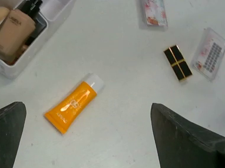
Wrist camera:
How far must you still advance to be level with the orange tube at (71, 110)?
around 12.6 cm
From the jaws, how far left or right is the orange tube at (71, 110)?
left 3.6 cm
